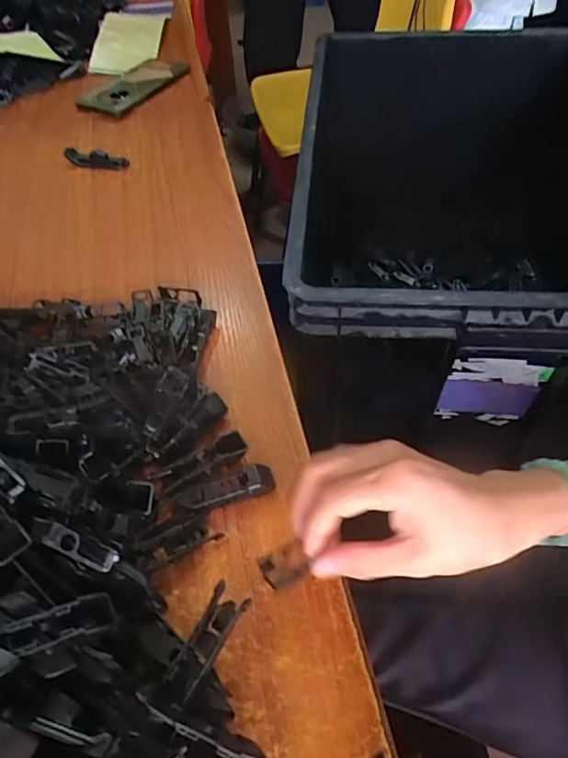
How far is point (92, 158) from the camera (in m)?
0.59
